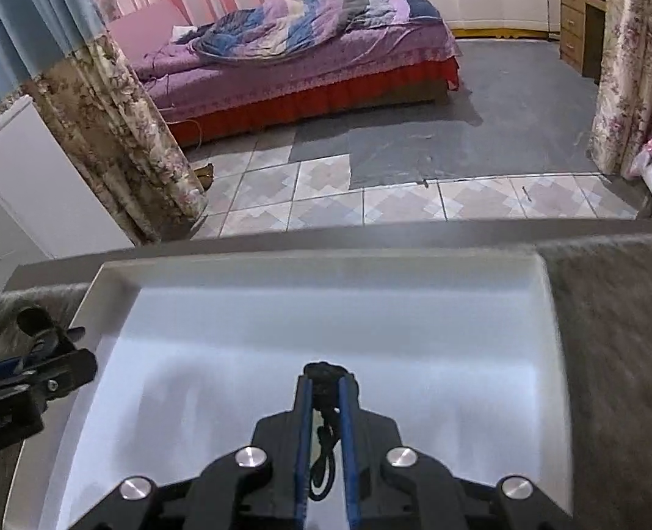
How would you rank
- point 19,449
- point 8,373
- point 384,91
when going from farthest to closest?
point 384,91
point 19,449
point 8,373

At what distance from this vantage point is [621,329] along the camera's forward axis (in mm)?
178

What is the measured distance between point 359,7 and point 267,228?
138.3cm

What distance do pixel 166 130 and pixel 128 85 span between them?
0.877 ft

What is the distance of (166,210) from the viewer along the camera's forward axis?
1561 mm

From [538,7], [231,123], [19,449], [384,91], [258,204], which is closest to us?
[19,449]

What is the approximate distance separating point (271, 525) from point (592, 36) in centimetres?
287.4

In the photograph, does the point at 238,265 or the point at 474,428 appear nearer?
the point at 474,428

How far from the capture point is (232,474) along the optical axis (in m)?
0.07

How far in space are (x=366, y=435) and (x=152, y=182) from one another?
1596mm

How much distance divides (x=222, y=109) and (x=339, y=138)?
711mm

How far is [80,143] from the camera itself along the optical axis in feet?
3.80

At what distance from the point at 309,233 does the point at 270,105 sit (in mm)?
1893

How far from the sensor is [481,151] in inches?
60.31

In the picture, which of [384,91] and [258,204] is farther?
[384,91]

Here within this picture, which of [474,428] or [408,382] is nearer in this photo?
[474,428]

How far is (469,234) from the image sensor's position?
0.26 meters

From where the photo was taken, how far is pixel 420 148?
5.388ft

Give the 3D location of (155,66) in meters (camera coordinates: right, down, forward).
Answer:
(-1.096, -1.310, 2.027)

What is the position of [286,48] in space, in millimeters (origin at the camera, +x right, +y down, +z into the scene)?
(-200, -1107, 1688)

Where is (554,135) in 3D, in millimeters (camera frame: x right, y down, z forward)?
(1109, -646, 1519)

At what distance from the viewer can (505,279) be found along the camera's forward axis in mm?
208

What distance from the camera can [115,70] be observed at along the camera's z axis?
1072 mm
